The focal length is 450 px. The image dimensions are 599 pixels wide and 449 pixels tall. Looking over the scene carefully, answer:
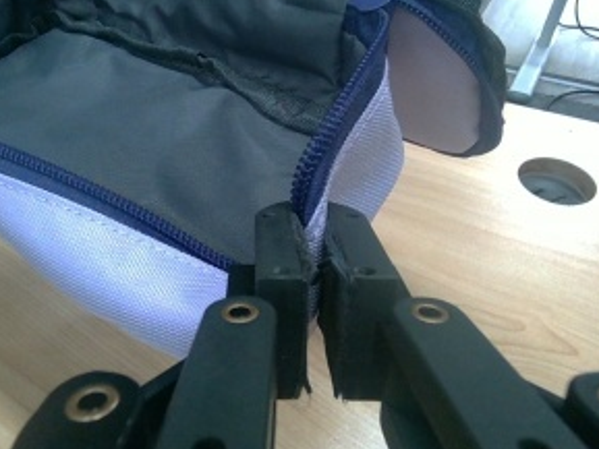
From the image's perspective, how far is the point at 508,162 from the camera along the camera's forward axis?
344 millimetres

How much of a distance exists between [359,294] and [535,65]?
2.052 m

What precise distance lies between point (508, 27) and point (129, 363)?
228.1cm

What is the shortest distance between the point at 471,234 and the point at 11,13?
0.942ft

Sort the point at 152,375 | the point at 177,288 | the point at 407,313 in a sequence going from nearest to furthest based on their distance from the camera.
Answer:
1. the point at 407,313
2. the point at 177,288
3. the point at 152,375

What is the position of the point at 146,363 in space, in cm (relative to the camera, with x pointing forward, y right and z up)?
(23.7, -8.3, -7.5)

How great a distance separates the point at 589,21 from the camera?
6.559ft

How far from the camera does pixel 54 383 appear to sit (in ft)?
0.755

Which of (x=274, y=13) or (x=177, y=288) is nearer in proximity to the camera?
(x=177, y=288)

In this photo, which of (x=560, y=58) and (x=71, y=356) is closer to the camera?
(x=71, y=356)

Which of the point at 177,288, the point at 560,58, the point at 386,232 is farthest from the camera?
the point at 560,58

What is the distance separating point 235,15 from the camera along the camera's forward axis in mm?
202

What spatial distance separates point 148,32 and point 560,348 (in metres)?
0.266

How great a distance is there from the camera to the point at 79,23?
0.720 feet

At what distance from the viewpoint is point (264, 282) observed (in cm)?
7.5

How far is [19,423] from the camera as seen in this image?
21.6 centimetres

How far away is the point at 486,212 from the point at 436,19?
18.8 cm

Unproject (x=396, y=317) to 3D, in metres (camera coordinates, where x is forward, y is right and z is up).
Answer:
(0.070, 0.015, -0.014)

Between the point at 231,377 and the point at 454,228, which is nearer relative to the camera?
the point at 231,377

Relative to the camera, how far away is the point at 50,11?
0.711ft

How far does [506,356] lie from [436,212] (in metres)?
0.105

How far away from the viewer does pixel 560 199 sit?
32.2 centimetres

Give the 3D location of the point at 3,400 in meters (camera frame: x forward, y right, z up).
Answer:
(0.224, -0.155, -0.092)
